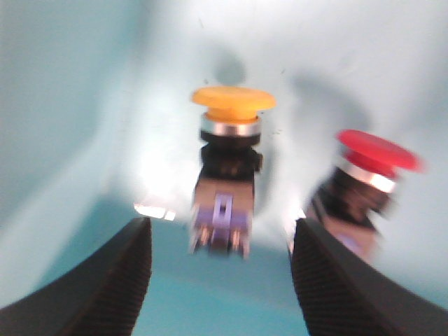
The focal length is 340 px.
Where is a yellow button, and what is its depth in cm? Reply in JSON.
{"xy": [231, 104], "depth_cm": 14.9}
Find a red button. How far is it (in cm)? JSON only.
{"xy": [372, 153], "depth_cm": 15.2}
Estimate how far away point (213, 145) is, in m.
0.161
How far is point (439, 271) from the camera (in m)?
0.219
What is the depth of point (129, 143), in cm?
20.6
